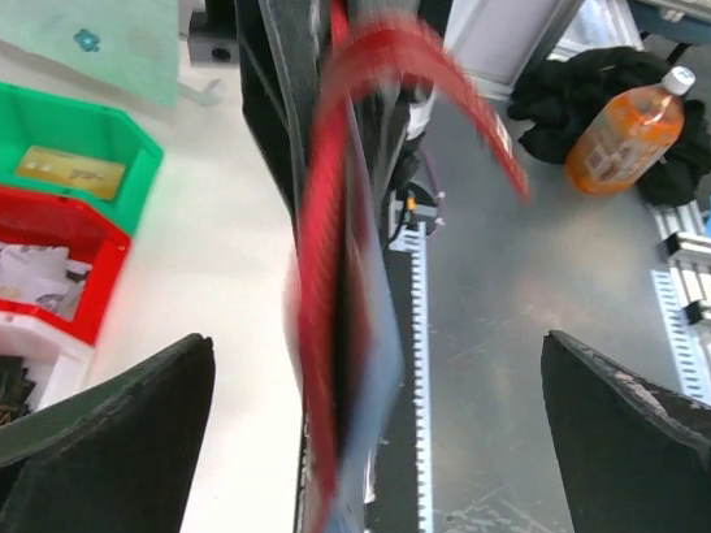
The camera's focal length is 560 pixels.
Q: Which of these is closer to the viewer: the spot at pixel column 310, row 5 or the spot at pixel column 349, row 411? Answer in a sentence.
A: Of the spot at pixel column 310, row 5 and the spot at pixel column 349, row 411, the one in front from the camera's view is the spot at pixel column 349, row 411.
Q: What's the distance from my viewpoint to the spot at pixel column 64, row 156? Answer in a sentence.
A: Relative to the camera, the spot at pixel column 64, row 156 sits at a depth of 63.8 cm.
Q: Which sits further from the lens, the spot at pixel column 389, row 92 or the spot at pixel column 219, row 56? Answer in a sentence.
A: Depth comparison of the spot at pixel column 219, row 56 and the spot at pixel column 389, row 92: the farther is the spot at pixel column 219, row 56.
